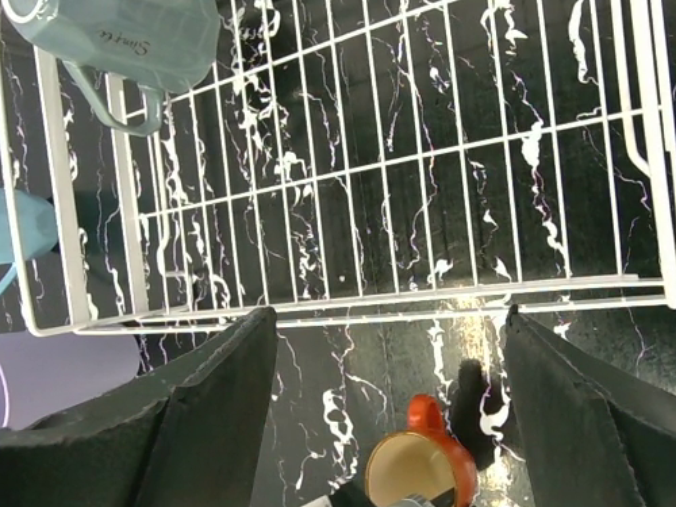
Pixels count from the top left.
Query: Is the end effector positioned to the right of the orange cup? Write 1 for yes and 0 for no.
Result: 0
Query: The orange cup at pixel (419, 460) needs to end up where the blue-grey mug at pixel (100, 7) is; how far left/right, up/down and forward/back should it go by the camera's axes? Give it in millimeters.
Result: 188 to the left, 271 up and 14 back
